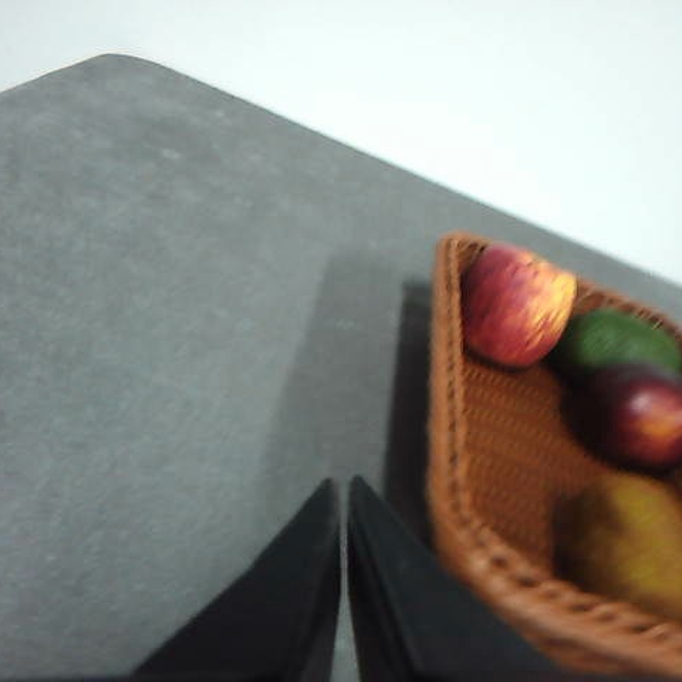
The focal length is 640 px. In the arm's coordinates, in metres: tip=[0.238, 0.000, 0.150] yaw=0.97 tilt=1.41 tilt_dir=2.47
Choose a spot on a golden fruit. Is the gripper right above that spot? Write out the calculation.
Golden fruit: at (635, 546)
Spot straight below the gripper: below the image
Gap right in the image: about 0.153 m
Gap up in the image: about 0.094 m
Image right, in the arm's axes = (cos(yaw), sin(yaw)) = (cos(0.97), sin(0.97)) = (0.565, 0.825)
Image up, in the arm's axes = (-sin(yaw), cos(yaw)) = (-0.825, 0.565)
Move = gap right * image right + gap up * image up = 0.153 * (0.565, 0.825) + 0.094 * (-0.825, 0.565) = (0.009, 0.179) m
Target = tip + move = (0.238, 0.000) + (0.009, 0.179) = (0.247, 0.179) m
Length of the move = sqrt(0.009^2 + 0.179^2) = 0.179 m
Lined up (within 0.02 m)? 0.179 >= 0.02, so no
